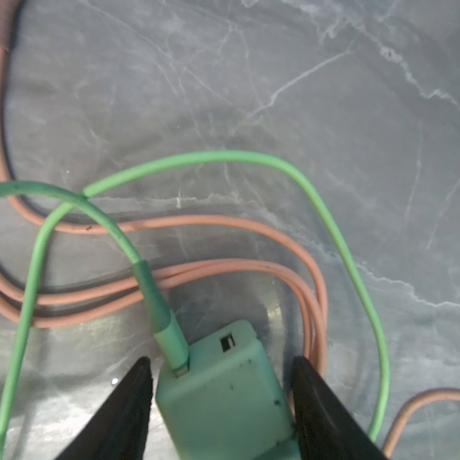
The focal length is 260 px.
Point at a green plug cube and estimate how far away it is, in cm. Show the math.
Position in the image: (221, 395)
Edge pixels: (165, 424), (276, 376)
Apparent span = sqrt((276 - 165)^2 + (424 - 376)^2) = 121 px
Real span ≈ 4.0 cm
Distance from the camera = focal length * real span / apparent span = 260 * 4.0 / 121 = 8.6 cm
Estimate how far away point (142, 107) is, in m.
0.102
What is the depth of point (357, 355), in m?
0.120
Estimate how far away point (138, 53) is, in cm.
10.1
